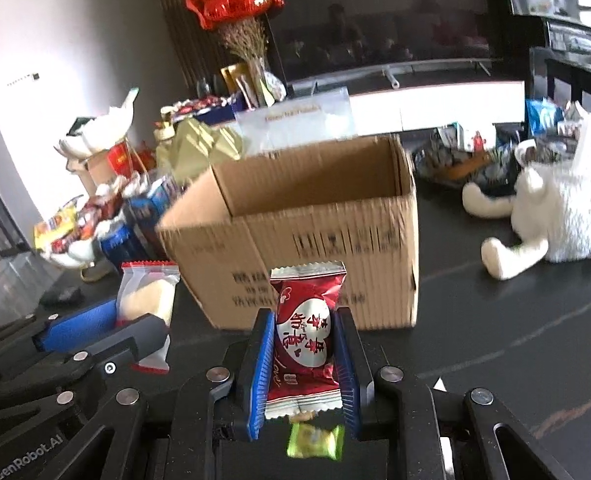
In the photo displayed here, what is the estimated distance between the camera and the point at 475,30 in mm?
1113

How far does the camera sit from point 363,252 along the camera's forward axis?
231 millimetres

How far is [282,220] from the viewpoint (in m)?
0.227

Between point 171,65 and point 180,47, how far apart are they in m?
1.939

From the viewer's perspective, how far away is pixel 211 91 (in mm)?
1631

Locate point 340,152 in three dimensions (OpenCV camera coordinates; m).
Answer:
(0.051, -0.099, 0.332)

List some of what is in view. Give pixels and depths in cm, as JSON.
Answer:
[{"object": "red packet", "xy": [307, 329], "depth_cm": 11.1}, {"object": "dark table", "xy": [546, 339], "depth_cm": 21.6}, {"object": "green candy", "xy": [315, 441], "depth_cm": 21.4}]

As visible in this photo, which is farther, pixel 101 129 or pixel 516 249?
pixel 101 129

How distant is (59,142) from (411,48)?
5.186 feet

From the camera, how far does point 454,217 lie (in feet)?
1.307

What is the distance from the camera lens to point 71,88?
1.806 metres

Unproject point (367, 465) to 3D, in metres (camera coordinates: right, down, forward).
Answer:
(0.057, 0.184, 0.193)

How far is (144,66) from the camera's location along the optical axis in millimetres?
2622

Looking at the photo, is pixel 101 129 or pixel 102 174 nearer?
pixel 101 129

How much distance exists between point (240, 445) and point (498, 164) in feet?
1.669

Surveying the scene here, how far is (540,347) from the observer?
8.37 inches

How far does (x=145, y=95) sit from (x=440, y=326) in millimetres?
3394

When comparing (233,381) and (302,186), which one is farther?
(302,186)
